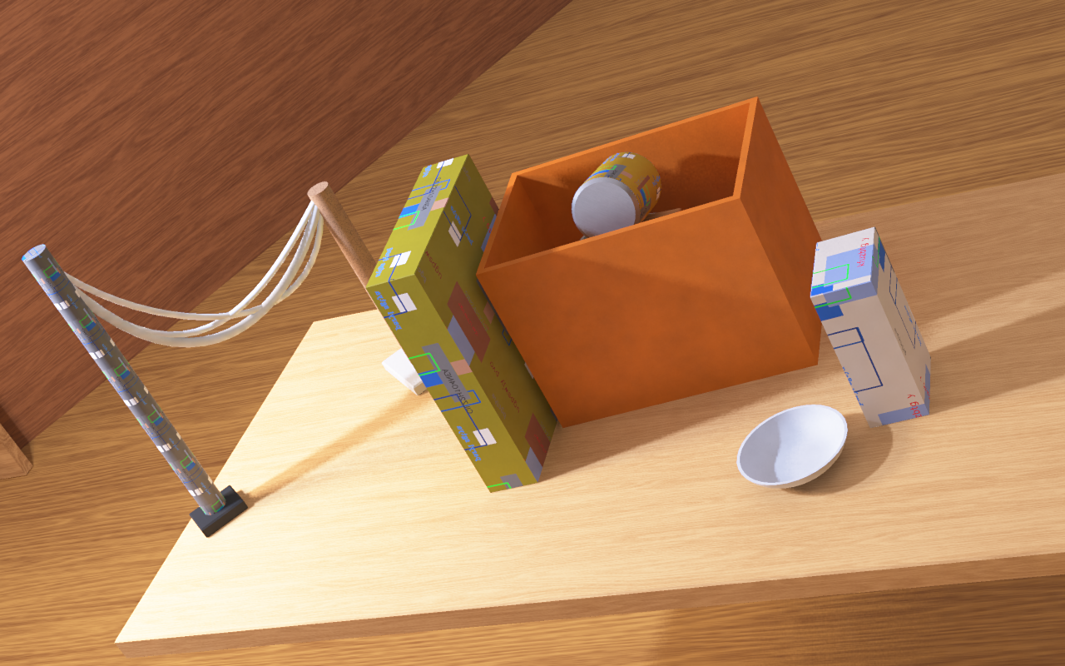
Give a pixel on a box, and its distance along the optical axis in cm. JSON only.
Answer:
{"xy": [871, 327], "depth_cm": 174.6}

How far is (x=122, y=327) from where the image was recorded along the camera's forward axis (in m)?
2.109

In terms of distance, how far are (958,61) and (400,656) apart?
1.671 metres

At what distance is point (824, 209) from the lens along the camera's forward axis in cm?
348.6

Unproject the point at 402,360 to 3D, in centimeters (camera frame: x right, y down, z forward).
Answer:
(-16.3, 3.4, 231.5)

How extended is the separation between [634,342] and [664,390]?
70 millimetres

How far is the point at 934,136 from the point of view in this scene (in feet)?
11.547

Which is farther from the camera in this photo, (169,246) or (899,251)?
(169,246)

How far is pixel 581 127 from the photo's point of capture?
4.237 meters

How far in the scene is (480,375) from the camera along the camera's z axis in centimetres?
193.5

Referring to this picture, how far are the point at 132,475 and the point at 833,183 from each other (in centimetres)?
156.3

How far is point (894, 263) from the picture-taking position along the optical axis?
2029 mm

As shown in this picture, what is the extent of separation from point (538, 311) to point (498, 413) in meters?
0.116

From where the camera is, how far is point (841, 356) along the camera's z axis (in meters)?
1.774

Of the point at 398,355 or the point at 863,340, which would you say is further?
the point at 398,355

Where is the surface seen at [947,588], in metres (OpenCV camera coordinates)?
(0.573, 0.353, 2.559)

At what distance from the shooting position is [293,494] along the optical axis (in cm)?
220.6

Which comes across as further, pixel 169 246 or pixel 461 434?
pixel 169 246
